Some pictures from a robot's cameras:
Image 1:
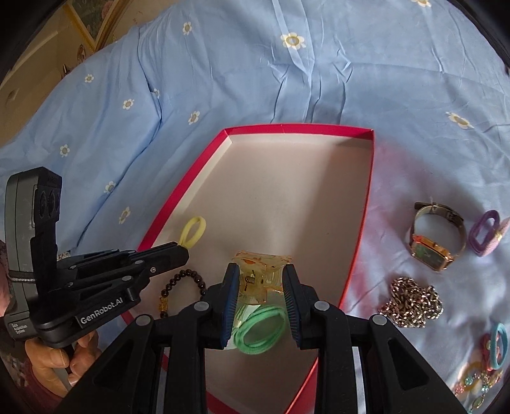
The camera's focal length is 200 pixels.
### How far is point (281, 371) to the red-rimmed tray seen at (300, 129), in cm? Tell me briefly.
About 24.6 cm apart.

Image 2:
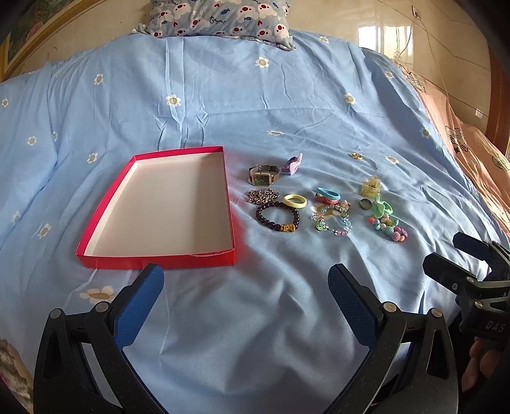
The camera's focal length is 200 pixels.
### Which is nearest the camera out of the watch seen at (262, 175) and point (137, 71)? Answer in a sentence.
The nearer one is the watch seen at (262, 175).

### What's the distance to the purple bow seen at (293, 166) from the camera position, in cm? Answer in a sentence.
I'd estimate 34.1 cm.

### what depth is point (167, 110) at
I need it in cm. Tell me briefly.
50.3 cm, roughly.

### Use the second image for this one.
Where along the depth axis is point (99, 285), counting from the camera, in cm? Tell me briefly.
Depth: 17.8 cm.

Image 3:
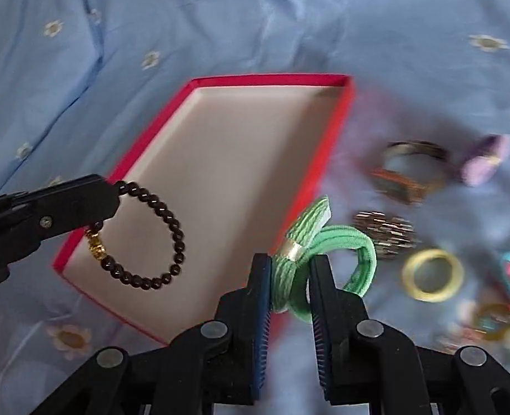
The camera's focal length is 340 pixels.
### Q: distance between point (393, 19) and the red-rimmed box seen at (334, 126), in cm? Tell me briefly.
About 22.7 cm.

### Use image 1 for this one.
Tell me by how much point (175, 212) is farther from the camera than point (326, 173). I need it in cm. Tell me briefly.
Estimated 4.0 cm.

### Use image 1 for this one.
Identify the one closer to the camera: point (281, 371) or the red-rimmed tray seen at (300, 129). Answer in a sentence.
I'd say point (281, 371).

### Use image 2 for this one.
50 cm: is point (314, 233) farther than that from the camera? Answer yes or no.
no

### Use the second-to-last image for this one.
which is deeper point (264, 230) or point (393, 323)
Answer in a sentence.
Point (264, 230) is further away.

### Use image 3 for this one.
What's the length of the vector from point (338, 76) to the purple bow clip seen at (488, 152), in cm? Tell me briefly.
About 17.4 cm, straight-line.

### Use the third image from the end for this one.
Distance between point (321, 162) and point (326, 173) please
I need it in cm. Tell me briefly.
Roughly 1.8 cm in a straight line.

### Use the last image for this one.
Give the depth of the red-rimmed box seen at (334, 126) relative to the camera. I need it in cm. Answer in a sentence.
It's about 27.9 cm away.

